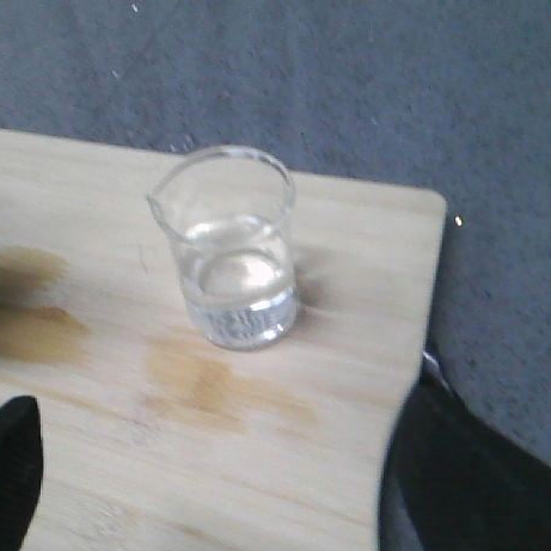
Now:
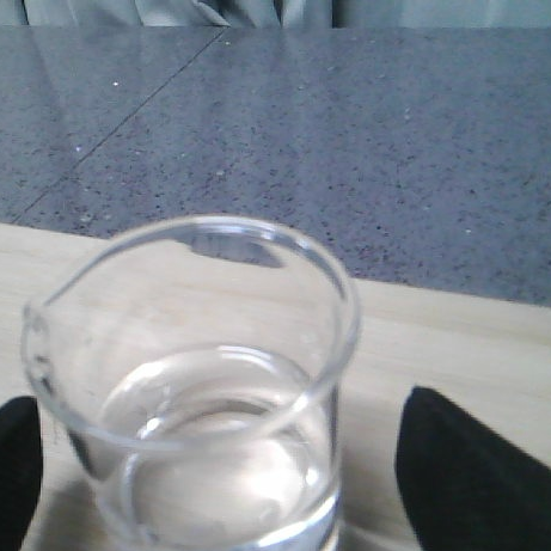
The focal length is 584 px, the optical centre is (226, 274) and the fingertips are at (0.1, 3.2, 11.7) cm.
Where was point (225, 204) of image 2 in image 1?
[232, 121]
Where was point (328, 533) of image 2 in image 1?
[291, 308]
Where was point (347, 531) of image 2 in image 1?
[300, 307]
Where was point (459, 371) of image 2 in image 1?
[369, 229]
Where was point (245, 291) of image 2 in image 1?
[245, 185]
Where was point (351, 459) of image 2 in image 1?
[304, 275]
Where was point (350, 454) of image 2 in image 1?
[304, 273]
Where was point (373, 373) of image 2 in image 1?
[320, 232]
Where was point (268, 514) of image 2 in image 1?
[258, 289]
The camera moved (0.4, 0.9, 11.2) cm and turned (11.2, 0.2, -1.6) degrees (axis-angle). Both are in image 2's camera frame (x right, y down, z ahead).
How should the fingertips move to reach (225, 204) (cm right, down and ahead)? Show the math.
In image 1: (232, 121)
Lens distortion: small
Without the rotation = (232, 121) rotated by (-11.2, -0.2, 1.6) degrees = (232, 239)
Parallax in y = 239 − 204 = 35 px
Pixels from centre = 239 − 274 = -35 px
Depth = (focal length × move down − pixels from centre × move ahead) ÷ parallax = (584 × 0.9 − (-35) × 11.2) ÷ 35 = (525.6 − (-392)) ÷ 35 = 917.6 ÷ 35 = 26.2 cm
Right of the camera = (x − centre x) × depth ÷ focal length = (225 − 226) × 26.2 ÷ 584 = 0.0 cm
Down from the camera = (y − centre y) × depth ÷ focal length = (204 − 274) × 26.2 ÷ 584 = -3.1 cm
From the fingertips = (right, down, depth) − fingertips = (0.0, -3.1, 26.2) − (0.1, 3.2, 11.7) = (-0.1, -6.3, 14.5) cm
Between the fingers? no
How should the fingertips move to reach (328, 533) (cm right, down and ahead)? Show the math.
In image 1: (291, 308)
Lens distortion: small
Without the rotation = (291, 308) rotated by (-11.2, -0.2, 1.6) degrees = (288, 427)
Parallax in y = 427 − 533 = -106 px
Pixels from centre = 427 − 274 = 153 px
Depth = (focal length × move down − pixels from centre × move ahead) ÷ parallax = (584 × 0.9 − 153 × 11.2) ÷ (-106) = (525.6 − 1713.6) ÷ (-106) = -1188 ÷ (-106) = 11.2 cm
Right of the camera = (x − centre x) × depth ÷ focal length = (328 − 226) × 11.2 ÷ 584 = 2.0 cm
Down from the camera = (y − centre y) × depth ÷ focal length = (533 − 274) × 11.2 ÷ 584 = 5.0 cm
From the fingertips = (right, down, depth) − fingertips = (2.0, 5.0, 11.2) − (0.1, 3.2, 11.7) = (1.9, 1.8, -0.5) cm
Between the fingers? maybe
